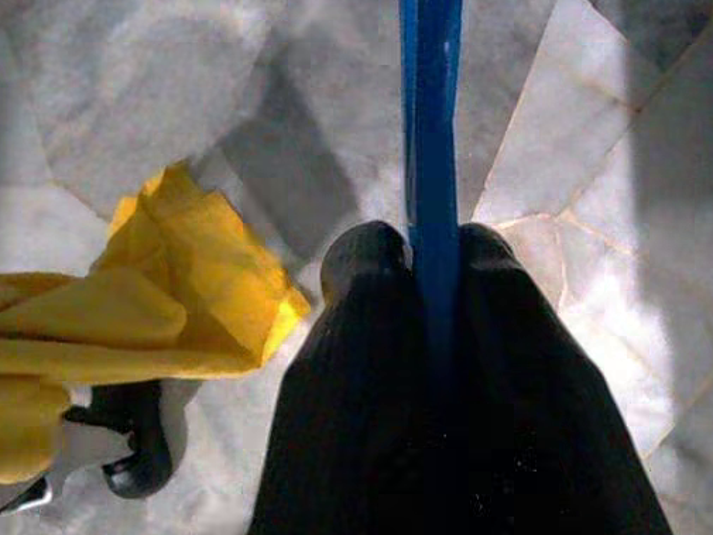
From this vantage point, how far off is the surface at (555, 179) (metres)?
Approx. 0.597 metres

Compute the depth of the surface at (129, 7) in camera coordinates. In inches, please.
Approx. 26.7 inches

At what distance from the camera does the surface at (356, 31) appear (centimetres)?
Approx. 63.1 centimetres

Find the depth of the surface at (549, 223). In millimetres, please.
Approx. 597 millimetres

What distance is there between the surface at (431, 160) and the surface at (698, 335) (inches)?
Approx. 24.2 inches

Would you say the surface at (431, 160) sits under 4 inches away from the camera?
Yes

